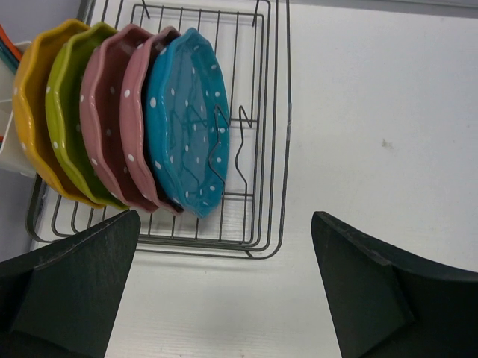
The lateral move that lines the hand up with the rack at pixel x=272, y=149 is 5.6cm to the right.
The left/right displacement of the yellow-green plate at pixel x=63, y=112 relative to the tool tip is 13.6cm to the left.
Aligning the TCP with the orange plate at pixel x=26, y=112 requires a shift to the left.
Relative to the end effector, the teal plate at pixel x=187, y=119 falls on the left.
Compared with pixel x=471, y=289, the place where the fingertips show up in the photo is higher.
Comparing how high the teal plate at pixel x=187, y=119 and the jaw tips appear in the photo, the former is higher.
